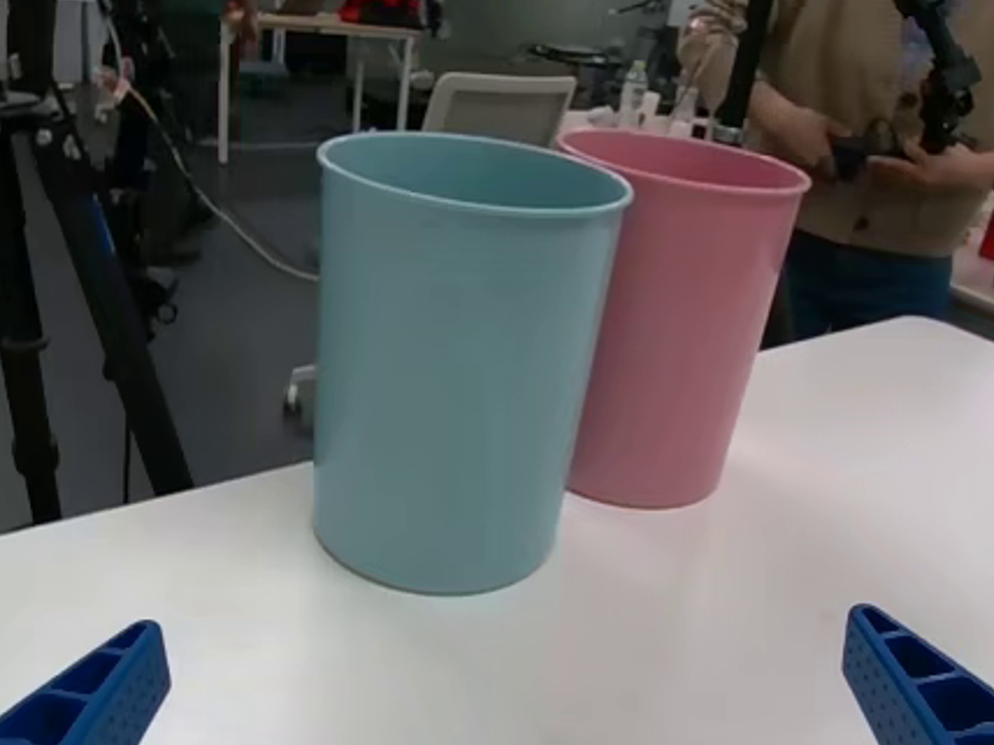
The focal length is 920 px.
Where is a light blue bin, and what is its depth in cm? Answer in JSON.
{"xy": [461, 319], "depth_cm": 39.9}
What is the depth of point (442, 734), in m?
0.392
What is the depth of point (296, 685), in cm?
40.4
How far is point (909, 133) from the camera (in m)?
1.285
